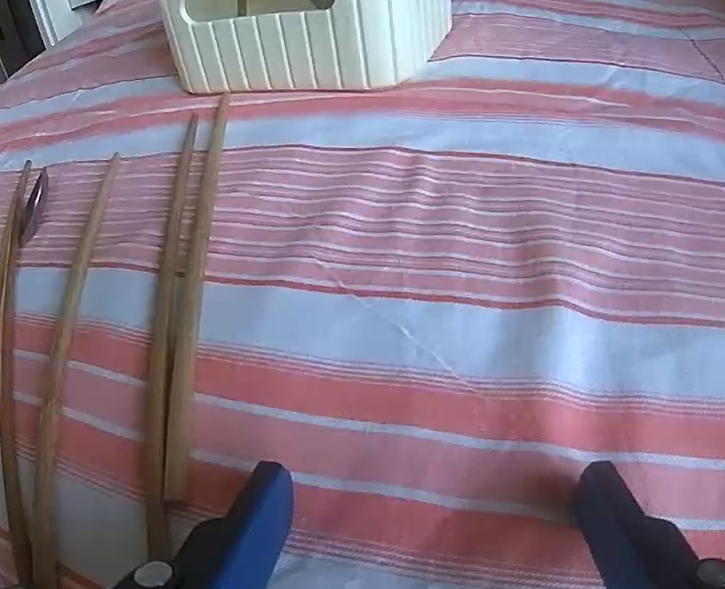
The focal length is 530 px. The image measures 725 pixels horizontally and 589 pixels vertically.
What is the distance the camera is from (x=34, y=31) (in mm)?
724

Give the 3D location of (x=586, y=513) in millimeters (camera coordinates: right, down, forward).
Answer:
(47, 47, 96)

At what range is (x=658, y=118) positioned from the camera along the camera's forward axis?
0.21 metres

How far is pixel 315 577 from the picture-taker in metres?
0.11

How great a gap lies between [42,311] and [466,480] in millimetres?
176

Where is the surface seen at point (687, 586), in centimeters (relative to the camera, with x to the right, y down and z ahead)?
(4.8, 4.5, 5.9)

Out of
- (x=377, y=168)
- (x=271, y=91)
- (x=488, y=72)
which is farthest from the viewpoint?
(x=271, y=91)

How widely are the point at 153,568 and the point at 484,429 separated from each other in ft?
0.28

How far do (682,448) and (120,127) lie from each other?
1.084ft

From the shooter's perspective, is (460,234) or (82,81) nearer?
(460,234)

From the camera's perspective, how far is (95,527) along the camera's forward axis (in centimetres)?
12.2

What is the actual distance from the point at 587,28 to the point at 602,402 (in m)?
0.29

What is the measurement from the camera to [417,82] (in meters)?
0.26

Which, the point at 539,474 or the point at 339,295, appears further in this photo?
the point at 339,295

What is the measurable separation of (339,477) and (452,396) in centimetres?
3.7

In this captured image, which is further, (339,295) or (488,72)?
(488,72)

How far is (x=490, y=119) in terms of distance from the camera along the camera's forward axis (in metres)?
0.23

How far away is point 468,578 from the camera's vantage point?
0.10 meters

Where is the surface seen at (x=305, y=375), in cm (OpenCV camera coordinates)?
(-1.6, 2.3, 14.7)

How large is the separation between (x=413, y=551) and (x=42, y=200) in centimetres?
26.5

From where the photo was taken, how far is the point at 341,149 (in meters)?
0.23

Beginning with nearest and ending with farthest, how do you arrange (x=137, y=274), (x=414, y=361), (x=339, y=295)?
(x=414, y=361)
(x=339, y=295)
(x=137, y=274)

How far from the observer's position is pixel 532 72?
25.8cm
